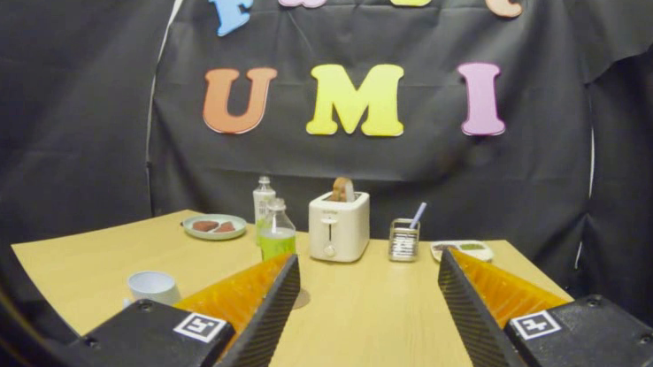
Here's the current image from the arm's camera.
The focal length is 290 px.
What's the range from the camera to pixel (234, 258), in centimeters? Looks like 66.0 cm.
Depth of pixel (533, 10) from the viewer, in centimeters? 65.6 cm.
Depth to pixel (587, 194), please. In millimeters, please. Roughly 671 mm from the viewpoint.
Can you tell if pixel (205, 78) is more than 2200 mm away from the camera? no
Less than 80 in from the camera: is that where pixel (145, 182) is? yes
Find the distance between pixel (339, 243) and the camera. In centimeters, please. 67.1 cm, roughly.
